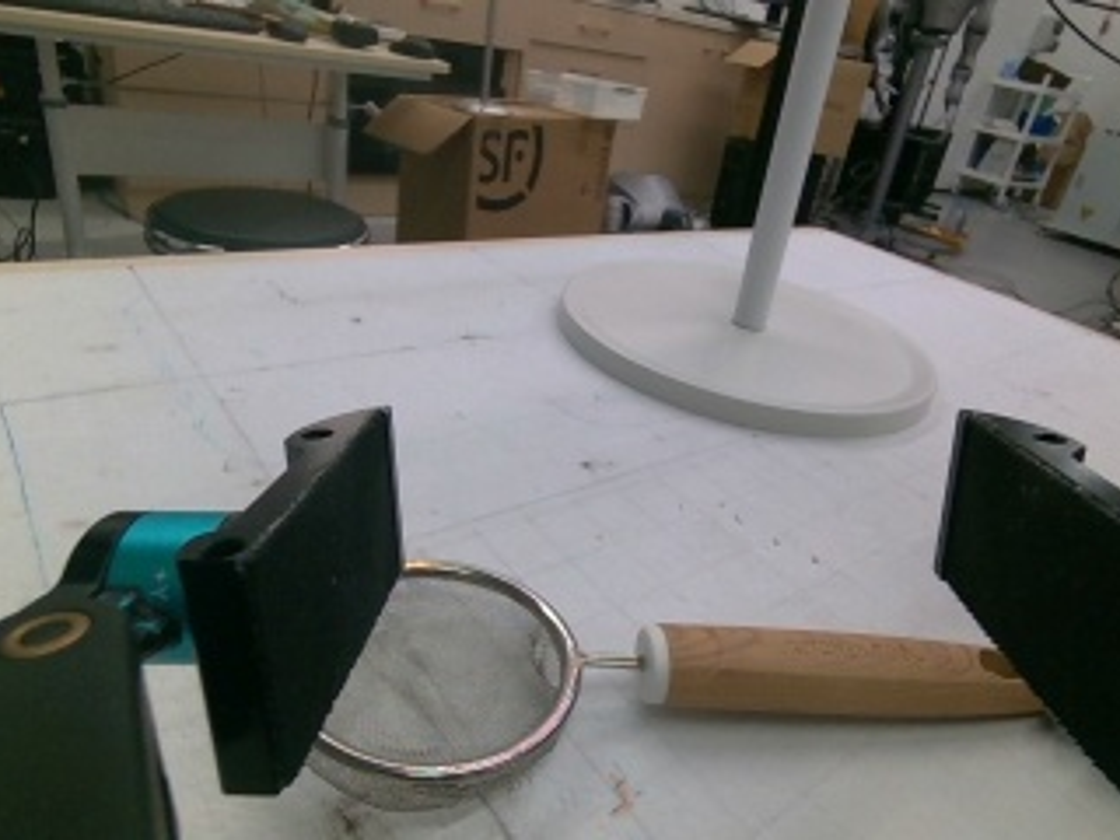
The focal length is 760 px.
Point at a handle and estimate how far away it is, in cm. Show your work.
Location: (726, 670)
Opposite edges: (838, 711), (841, 634)
Span in the image = √((841 - 838)² + (711 - 634)²) = 77 px
Actual span ≈ 1.9 cm
Distance = focal length · actual span / span in the image = 760 · 1.9 / 77 = 18.8 cm
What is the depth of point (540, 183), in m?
1.934
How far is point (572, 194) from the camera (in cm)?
203.6
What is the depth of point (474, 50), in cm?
255.5
